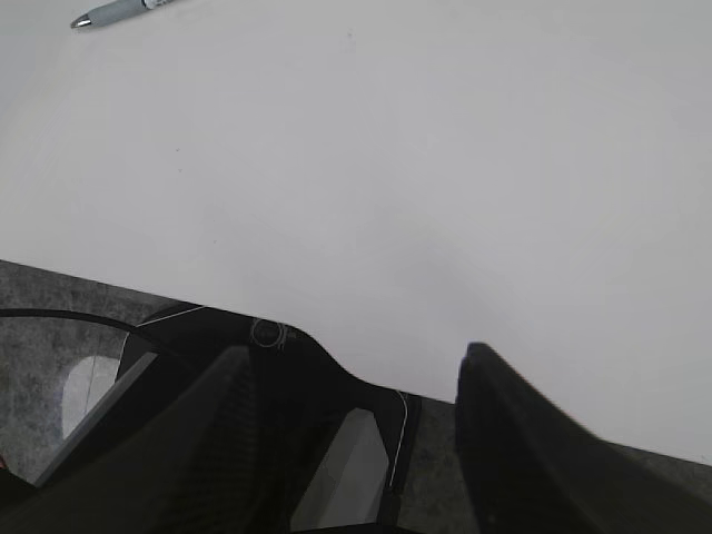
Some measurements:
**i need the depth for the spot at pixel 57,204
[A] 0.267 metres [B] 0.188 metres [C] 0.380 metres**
[C]

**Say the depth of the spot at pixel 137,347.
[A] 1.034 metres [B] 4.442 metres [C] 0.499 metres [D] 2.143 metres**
[A]

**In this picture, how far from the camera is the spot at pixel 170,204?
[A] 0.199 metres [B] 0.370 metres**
[B]

